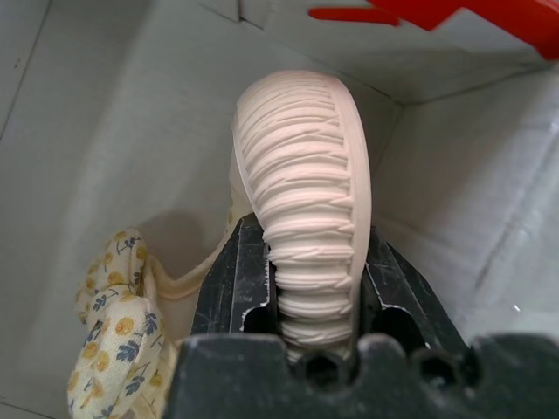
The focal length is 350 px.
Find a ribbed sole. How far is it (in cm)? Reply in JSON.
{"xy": [298, 130], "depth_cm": 6.9}
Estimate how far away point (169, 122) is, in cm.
17.2
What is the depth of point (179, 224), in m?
0.181
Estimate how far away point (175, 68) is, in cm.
16.6
